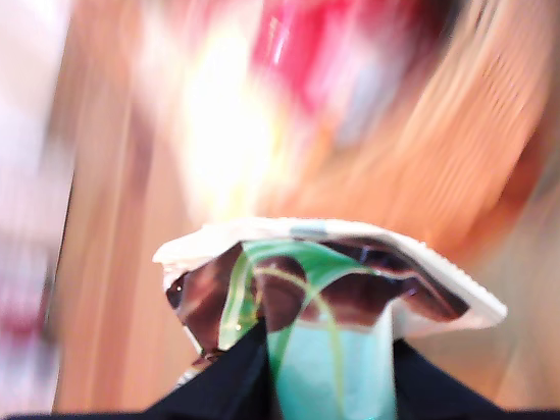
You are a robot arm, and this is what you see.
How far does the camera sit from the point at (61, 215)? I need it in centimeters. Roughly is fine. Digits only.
59

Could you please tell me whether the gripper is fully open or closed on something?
The gripper appears to be closed on something.

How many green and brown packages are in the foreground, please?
There is one green and brown package in the foreground.

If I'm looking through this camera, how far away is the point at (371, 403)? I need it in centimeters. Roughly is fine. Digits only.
8

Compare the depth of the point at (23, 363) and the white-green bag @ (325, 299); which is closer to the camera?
white-green bag @ (325, 299)

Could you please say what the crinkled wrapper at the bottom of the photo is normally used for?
Packaging a product

